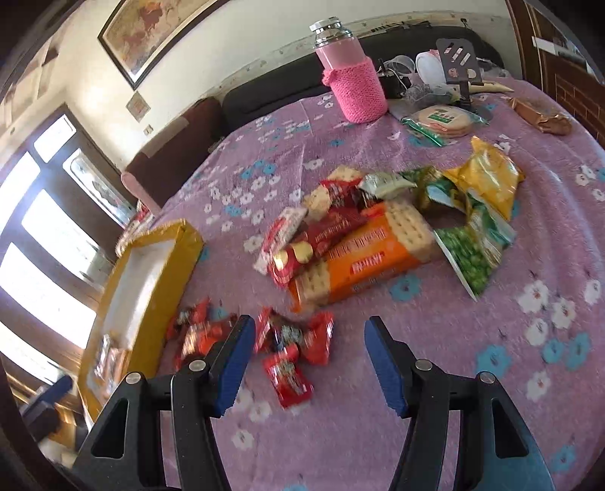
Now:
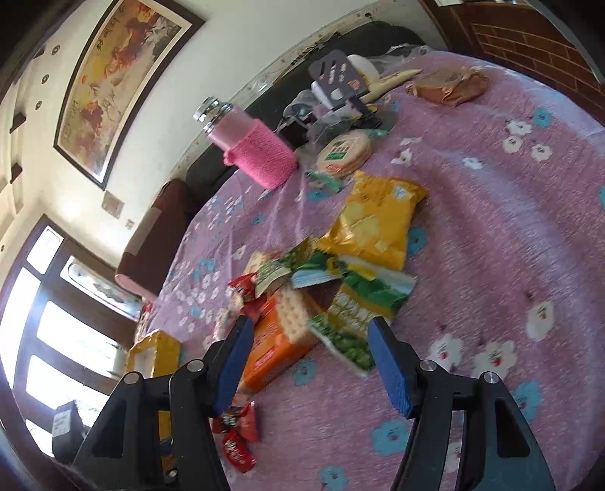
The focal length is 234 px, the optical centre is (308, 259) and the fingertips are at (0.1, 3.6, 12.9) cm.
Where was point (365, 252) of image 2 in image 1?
[486, 196]
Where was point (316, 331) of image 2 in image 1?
[442, 244]
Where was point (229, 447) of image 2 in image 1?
[286, 370]
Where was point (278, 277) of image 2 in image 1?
[405, 185]
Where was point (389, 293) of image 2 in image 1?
[499, 235]
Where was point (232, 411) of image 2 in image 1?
[296, 323]
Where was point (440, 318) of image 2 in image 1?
[532, 268]
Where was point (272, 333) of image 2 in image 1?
[380, 238]
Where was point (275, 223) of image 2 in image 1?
[365, 148]
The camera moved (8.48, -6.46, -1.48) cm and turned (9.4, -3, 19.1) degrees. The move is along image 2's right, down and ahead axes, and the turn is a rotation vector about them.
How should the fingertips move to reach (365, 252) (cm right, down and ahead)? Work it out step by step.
Match in image 1: (486, 196)
Lens distortion: too large to triangulate
Depth ≈ 15.0 cm
Right of the camera = (x - centre x) * depth / focal length = (365 - 308) * 15.0 / 234 = 3.7 cm
Down from the camera = (y - centre y) * depth / focal length = (252 - 259) * 15.0 / 234 = -0.4 cm
From the fingertips = (right, down, depth) - fingertips = (3.7, -0.4, 15.0) - (0.1, 3.6, 12.9) = (3.6, -4.0, 2.1) cm
Between the fingers? no
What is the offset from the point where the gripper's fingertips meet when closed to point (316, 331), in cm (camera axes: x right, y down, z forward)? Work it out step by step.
Match in image 1: (442, 244)
Lens distortion: too large to triangulate
Depth ≈ 14.5 cm
Right of the camera = (x - centre x) * depth / focal length = (316 - 308) * 14.5 / 234 = 0.5 cm
Down from the camera = (y - centre y) * depth / focal length = (331 - 259) * 14.5 / 234 = 4.5 cm
From the fingertips = (right, down, depth) - fingertips = (0.5, 4.5, 14.5) - (0.1, 3.6, 12.9) = (0.4, 0.9, 1.6) cm
Between the fingers? maybe
